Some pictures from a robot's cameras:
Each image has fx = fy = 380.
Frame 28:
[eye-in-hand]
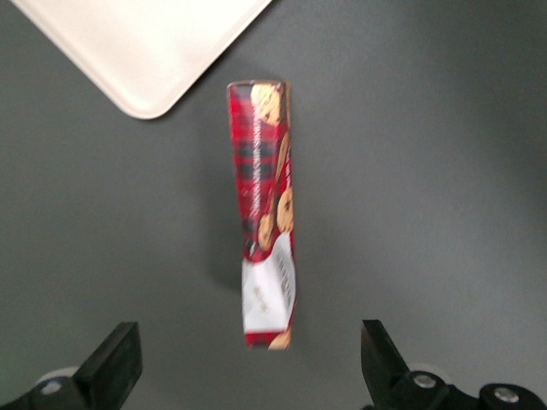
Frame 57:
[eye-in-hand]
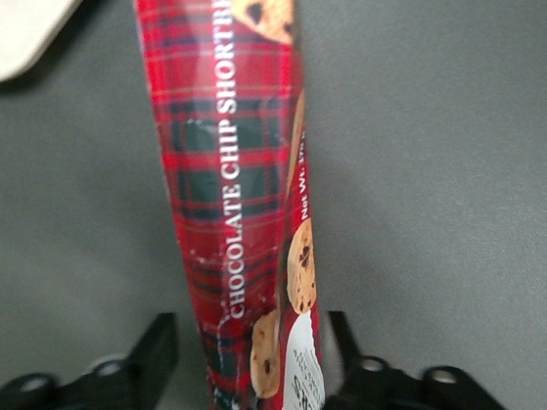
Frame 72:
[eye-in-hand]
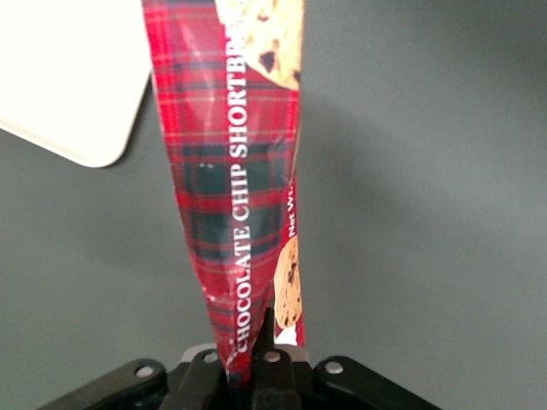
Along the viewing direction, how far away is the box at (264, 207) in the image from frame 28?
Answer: roughly 310 mm
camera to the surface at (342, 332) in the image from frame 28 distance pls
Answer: roughly 443 mm
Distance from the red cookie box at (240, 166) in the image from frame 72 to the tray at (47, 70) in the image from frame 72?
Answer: roughly 332 mm
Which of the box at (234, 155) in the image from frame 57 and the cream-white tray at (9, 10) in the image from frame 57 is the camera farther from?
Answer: the cream-white tray
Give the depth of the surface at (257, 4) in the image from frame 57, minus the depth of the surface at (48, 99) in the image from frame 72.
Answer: -257 mm
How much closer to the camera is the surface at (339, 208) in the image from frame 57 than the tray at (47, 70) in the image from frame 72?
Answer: 139 mm
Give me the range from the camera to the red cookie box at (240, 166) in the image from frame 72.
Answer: roughly 82 mm
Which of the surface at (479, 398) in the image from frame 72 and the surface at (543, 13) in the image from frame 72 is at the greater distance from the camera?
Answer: the surface at (479, 398) in the image from frame 72
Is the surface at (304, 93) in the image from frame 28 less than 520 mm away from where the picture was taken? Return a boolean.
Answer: true
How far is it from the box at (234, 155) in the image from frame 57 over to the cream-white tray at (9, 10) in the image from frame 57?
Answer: roughly 154 mm
